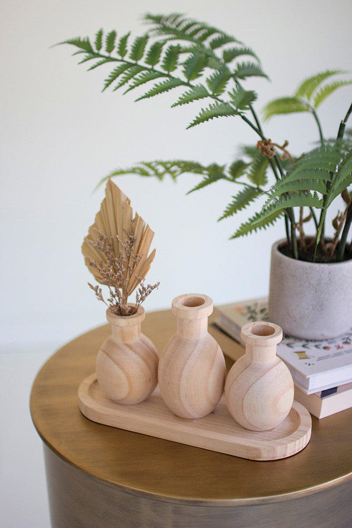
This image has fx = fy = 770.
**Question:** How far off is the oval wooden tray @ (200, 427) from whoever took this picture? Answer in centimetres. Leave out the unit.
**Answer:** 94.5

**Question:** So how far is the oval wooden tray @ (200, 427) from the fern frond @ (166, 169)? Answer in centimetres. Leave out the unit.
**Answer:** 38.1

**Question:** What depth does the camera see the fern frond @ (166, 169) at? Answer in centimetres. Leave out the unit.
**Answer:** 111.7

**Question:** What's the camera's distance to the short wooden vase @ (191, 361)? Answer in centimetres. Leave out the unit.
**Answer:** 92.0

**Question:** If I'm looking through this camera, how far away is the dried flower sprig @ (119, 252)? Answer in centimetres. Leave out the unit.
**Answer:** 99.1

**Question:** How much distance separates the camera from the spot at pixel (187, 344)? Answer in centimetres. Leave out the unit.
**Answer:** 93.0

